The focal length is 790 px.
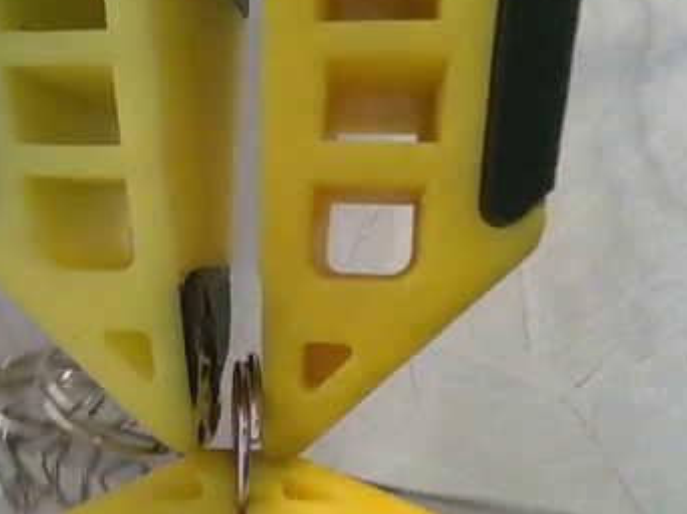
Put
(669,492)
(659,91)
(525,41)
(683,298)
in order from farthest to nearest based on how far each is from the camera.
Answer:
(659,91) → (683,298) → (669,492) → (525,41)

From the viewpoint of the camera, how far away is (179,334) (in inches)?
3.05

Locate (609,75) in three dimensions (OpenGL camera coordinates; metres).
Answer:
(0.097, 0.068, -0.302)

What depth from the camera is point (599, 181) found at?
0.286 metres

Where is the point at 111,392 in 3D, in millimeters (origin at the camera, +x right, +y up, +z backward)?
(-24, -14, -81)

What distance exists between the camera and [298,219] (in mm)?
72

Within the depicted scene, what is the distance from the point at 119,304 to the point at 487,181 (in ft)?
0.121

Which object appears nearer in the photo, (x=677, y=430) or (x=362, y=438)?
(x=677, y=430)

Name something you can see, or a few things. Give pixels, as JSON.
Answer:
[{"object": "keyring", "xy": [248, 412]}]

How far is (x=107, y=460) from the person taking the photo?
282 mm

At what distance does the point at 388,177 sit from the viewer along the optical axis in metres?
0.070

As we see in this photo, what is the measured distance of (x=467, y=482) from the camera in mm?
257

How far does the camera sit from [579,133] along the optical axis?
0.296 m

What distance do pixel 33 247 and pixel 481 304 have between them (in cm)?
21.9

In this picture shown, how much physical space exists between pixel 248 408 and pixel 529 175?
0.037 meters

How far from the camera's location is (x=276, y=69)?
2.65 inches

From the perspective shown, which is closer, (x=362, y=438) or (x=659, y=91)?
(x=362, y=438)

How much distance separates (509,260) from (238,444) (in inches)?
1.31
